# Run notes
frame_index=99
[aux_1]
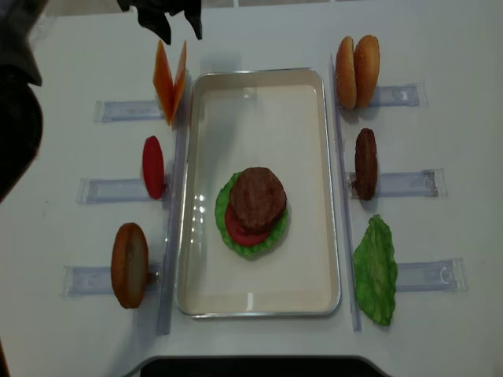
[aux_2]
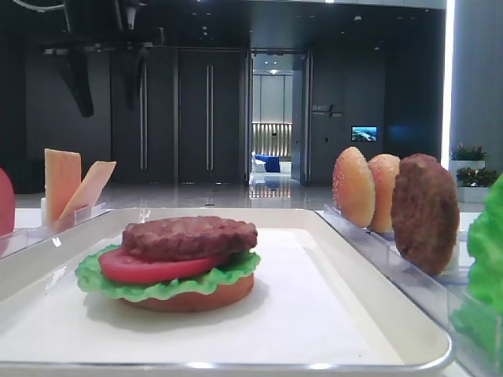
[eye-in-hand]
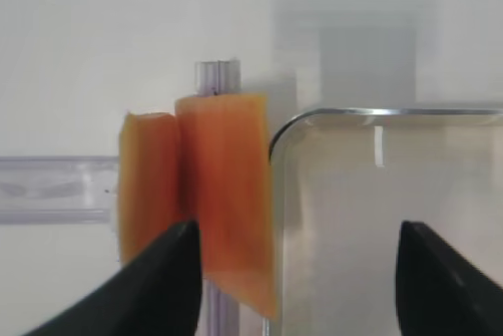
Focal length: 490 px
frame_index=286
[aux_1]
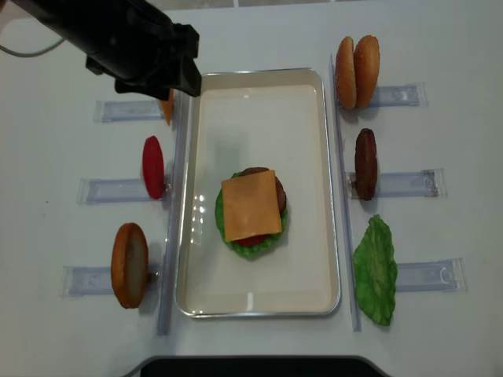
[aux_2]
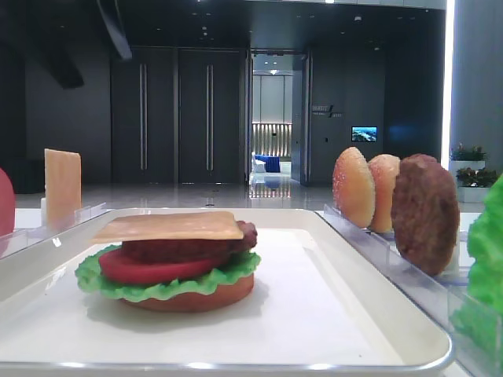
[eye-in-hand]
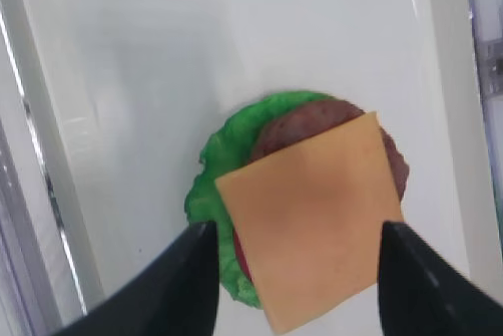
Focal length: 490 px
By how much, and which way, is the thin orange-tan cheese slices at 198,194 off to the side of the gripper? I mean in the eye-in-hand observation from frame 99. left by 4.4 centimetres
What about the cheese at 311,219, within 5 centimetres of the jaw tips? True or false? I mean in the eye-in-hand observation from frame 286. false
